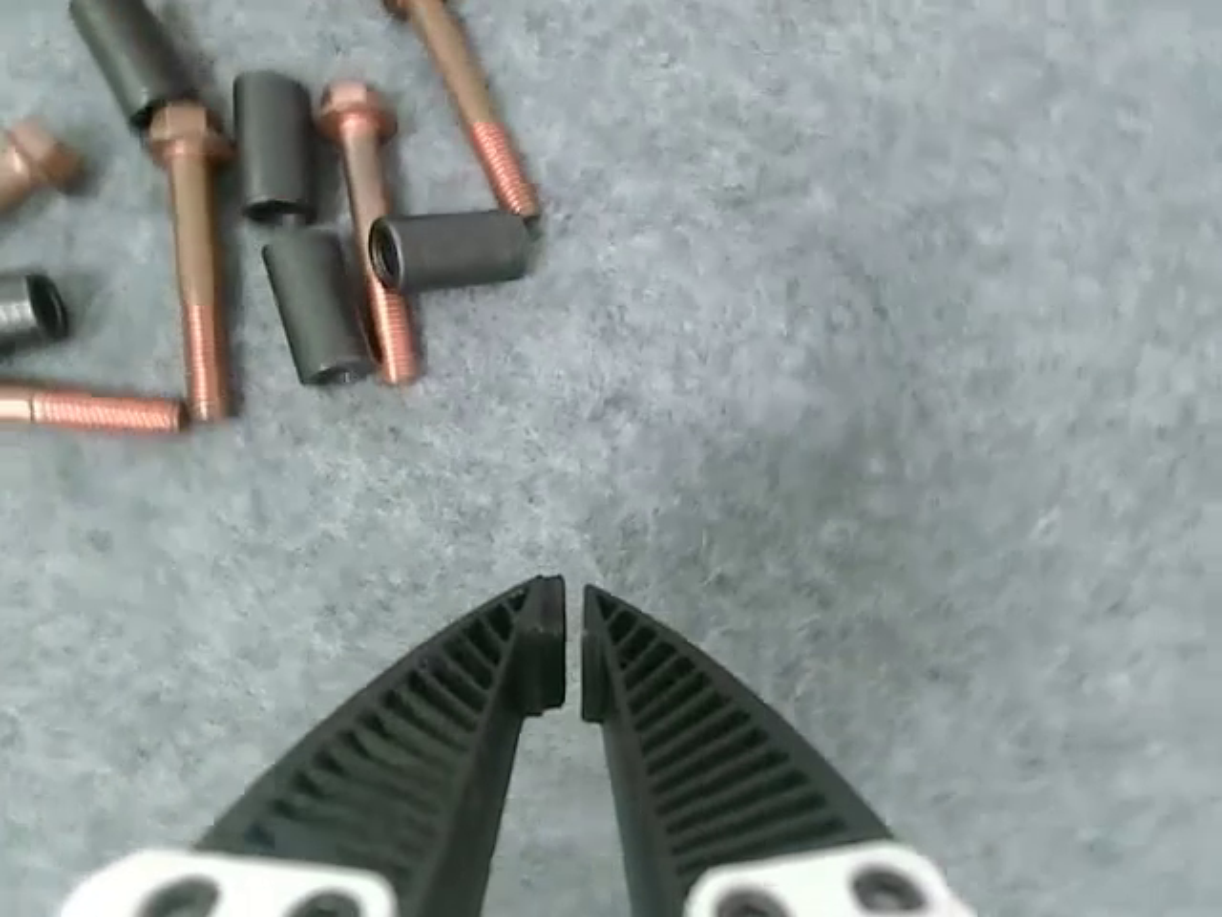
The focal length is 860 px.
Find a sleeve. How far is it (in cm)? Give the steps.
Position in the image: (449, 249)
Opposite edges: (371, 256), (531, 245)
Span in the image = sqrt((531 - 371)^2 + (256 - 245)^2) = 160 px
Actual span ≈ 3.9 cm
Depth = focal length * actual span / span in the image = 860 * 3.9 / 160 = 21.0 cm
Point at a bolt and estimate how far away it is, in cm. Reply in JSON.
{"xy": [365, 211], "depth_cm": 21.3}
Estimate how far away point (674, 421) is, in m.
0.223
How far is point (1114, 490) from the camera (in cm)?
24.1
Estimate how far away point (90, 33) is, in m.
0.203
